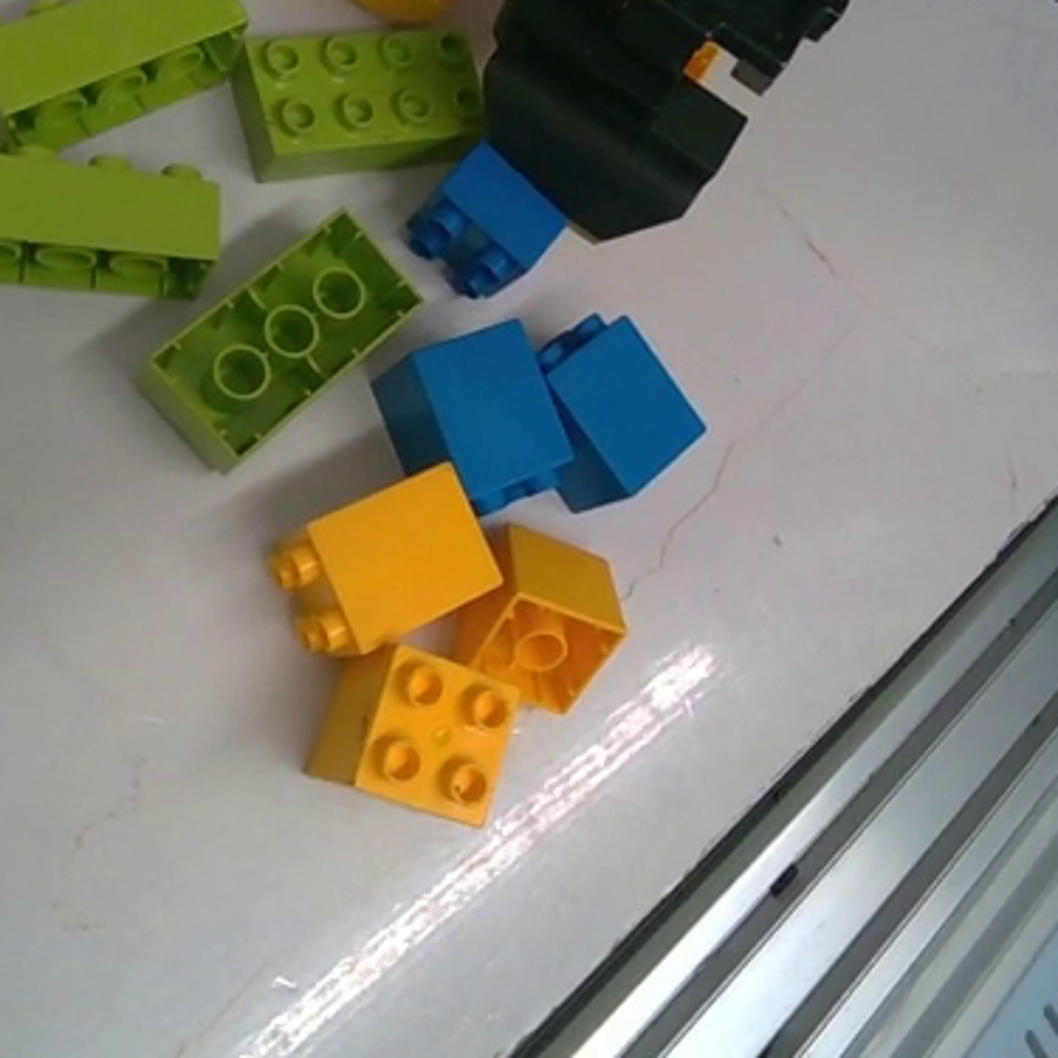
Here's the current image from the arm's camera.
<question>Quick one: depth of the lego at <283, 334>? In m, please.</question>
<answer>approx. 0.270 m</answer>
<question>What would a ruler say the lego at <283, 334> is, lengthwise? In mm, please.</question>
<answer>approx. 67 mm</answer>
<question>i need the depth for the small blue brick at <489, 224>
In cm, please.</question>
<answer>approx. 28.2 cm</answer>
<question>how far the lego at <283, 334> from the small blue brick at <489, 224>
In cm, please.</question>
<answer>approx. 5.9 cm</answer>
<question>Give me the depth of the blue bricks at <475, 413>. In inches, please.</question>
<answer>approx. 10.5 in</answer>
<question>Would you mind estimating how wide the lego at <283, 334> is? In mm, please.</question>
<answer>approx. 31 mm</answer>
